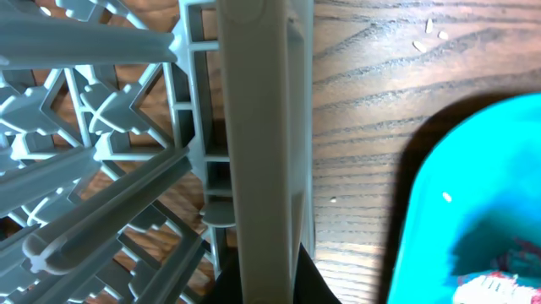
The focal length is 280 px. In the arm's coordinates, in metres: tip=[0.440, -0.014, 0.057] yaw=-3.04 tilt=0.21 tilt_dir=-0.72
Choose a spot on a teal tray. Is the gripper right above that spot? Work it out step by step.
Teal tray: pixel (473, 186)
Going straight down, the gripper lands at: (285, 180)
Offset right in the image ≈ 0.095 m
Offset up in the image ≈ 0.005 m (measured in the arm's xy plane; from this camera angle, the point appears below the landing spot)
Image right, in the arm's axes = (cos(yaw), sin(yaw)) = (cos(-3.04), sin(-3.04)) = (-0.995, -0.101)
Image up, in the arm's axes = (-sin(yaw), cos(yaw)) = (0.101, -0.995)
Move = offset right × image right + offset up × image up = 0.095 × (-0.995, -0.101) + 0.005 × (0.101, -0.995) = (-0.094, -0.015) m
Goal = tip + move = (0.440, -0.014) + (-0.094, -0.015) = (0.346, -0.029) m
Distance to move = √((-0.094)² + (-0.015)²) = 0.095 m
Lined up (within 0.02 m)? 0.095 ≥ 0.02, so no
